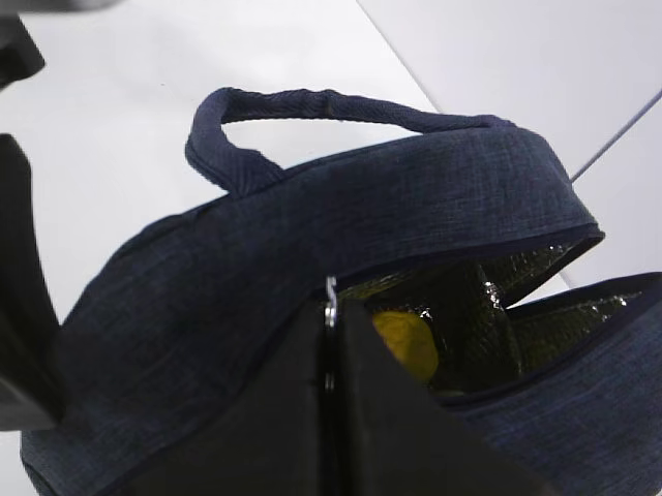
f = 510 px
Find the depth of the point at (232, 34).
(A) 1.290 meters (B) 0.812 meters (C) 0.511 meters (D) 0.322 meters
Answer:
C
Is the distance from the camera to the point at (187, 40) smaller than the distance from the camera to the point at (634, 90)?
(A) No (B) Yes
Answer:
A
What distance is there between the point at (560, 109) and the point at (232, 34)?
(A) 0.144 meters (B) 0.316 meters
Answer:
B
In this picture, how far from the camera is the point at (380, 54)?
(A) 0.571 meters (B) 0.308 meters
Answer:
A
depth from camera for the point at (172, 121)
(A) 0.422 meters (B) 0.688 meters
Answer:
A
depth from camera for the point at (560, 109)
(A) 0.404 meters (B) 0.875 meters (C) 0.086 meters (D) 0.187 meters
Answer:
A
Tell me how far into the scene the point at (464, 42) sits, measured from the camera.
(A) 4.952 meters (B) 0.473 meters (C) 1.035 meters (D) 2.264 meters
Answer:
B
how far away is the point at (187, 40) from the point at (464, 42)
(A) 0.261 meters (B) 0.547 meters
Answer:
A
